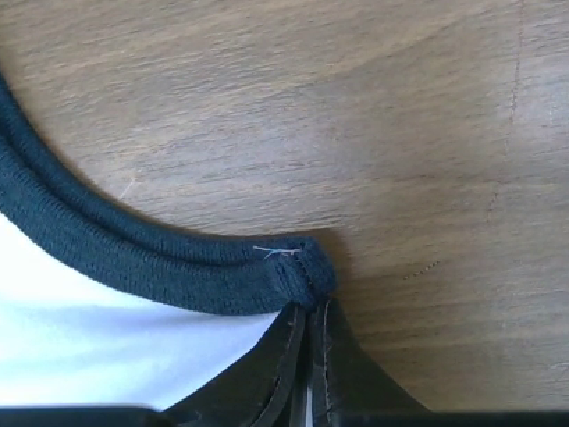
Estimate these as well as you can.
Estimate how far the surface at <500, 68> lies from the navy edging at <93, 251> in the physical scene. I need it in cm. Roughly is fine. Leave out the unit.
12

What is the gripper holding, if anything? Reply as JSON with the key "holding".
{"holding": "dark edge of a white cloth item"}

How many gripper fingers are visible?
Two gripper fingers are visible.

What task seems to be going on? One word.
Folding

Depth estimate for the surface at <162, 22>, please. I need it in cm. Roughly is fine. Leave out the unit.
15

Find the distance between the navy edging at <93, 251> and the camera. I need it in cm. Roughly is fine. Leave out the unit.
16

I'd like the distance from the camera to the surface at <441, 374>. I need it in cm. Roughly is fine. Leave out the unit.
15

